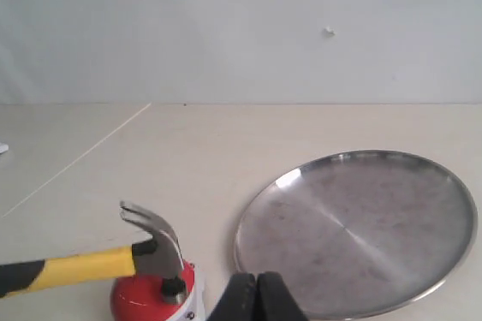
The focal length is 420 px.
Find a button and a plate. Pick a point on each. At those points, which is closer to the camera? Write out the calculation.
Button: at (139, 306), depth ≈ 39.2 cm
Plate: at (358, 223), depth ≈ 46.5 cm
Comparison: 39.2 < 46.5
Answer: button
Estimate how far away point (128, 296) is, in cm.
39.5
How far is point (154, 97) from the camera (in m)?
0.959
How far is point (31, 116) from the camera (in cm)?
123.6
